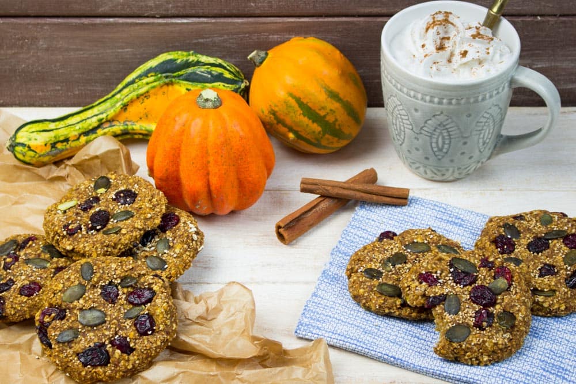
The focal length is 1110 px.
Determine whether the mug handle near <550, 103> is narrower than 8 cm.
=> yes
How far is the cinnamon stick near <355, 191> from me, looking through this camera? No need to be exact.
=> Maybe 78 cm.
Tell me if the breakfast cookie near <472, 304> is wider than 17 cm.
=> no
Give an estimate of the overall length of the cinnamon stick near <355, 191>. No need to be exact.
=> I'd put the cinnamon stick near <355, 191> at 8 cm.
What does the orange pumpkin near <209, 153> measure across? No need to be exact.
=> Close to 9 cm.
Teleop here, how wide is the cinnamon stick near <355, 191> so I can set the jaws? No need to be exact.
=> Close to 1 cm.
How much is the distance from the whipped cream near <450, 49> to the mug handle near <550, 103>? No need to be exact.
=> ~8 cm
